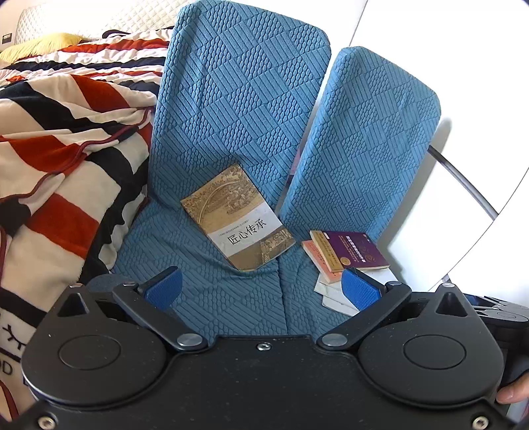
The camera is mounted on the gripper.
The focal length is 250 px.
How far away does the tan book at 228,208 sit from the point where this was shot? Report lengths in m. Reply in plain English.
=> Around 0.652 m.
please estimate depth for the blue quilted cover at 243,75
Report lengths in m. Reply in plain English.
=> It's roughly 0.511 m from the lens.
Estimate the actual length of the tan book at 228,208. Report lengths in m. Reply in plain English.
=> It's 0.266 m long.
